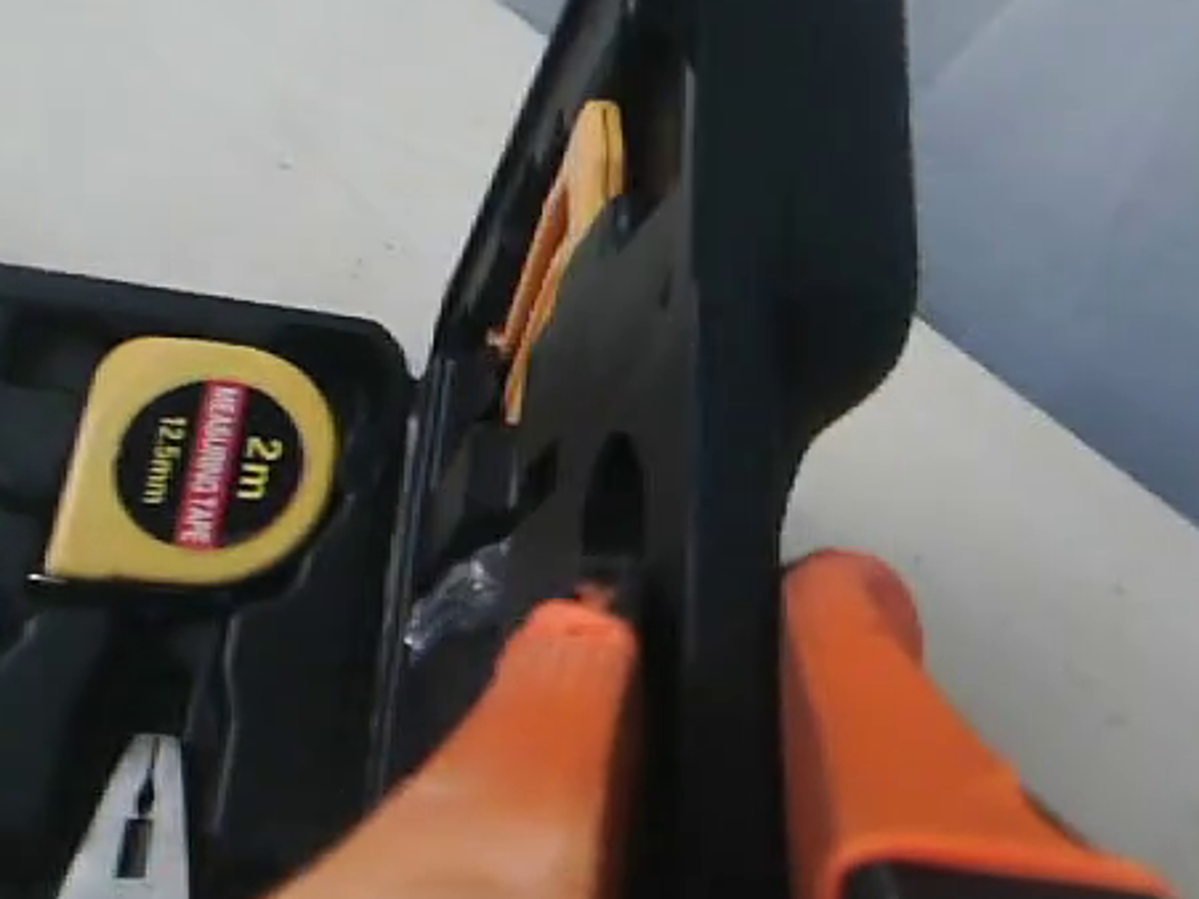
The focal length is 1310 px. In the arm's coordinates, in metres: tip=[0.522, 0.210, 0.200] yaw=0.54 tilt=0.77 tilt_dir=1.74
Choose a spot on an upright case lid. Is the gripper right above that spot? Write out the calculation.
Upright case lid: pixel (790, 126)
Where the gripper would land: (400, 730)
Error right in the image ≈ 0.000 m
Error up in the image ≈ 0.044 m
Image right, in the arm's axes = (cos(yaw), sin(yaw)) = (cos(0.54), sin(0.54)) = (0.858, 0.514)
Image up, in the arm's axes = (-sin(yaw), cos(yaw)) = (-0.514, 0.858)
Move = error right × image right + error up × image up = 0.000 × (0.858, 0.514) + 0.044 × (-0.514, 0.858) = (-0.023, 0.038) m
New position = tip + move = (0.522, 0.210) + (-0.023, 0.038) = (0.499, 0.248) m
Distance to move = √((-0.023)² + 0.038²) = 0.044 m
Lined up (within 0.02 m)? 0.044 ≥ 0.02, so no
